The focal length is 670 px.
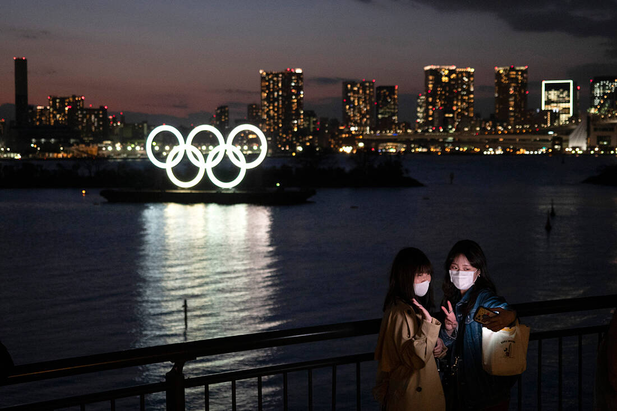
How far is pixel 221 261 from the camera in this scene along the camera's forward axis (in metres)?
32.2

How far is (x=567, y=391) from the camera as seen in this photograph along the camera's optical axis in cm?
1625

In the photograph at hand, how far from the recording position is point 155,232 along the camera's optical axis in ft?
141

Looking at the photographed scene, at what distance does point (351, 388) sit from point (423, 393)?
1300cm

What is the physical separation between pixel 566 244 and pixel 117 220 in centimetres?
3203

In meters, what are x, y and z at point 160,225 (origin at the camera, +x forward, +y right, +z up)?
(47.53, -10.50, -1.39)

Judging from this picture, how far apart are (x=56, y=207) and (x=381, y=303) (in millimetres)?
48815

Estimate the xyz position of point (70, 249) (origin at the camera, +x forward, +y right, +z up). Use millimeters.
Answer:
(37844, -13419, -2466)

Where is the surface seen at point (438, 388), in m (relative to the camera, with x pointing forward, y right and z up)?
(3.70, 0.71, -1.01)

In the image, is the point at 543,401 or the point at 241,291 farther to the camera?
the point at 241,291

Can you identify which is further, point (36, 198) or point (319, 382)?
point (36, 198)

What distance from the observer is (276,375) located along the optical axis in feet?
57.0

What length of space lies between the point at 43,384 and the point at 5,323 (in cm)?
635

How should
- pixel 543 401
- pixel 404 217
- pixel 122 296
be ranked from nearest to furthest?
pixel 543 401, pixel 122 296, pixel 404 217

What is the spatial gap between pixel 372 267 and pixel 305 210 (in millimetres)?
27023

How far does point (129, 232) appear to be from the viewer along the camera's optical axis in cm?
4338

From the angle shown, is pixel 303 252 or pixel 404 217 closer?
pixel 303 252

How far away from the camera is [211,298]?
23.9 m

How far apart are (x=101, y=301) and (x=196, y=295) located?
3.41 metres

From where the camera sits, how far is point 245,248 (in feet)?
120

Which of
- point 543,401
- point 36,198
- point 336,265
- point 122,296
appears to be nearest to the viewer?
point 543,401

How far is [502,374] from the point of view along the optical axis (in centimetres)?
362

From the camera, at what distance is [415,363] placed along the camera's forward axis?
3529mm
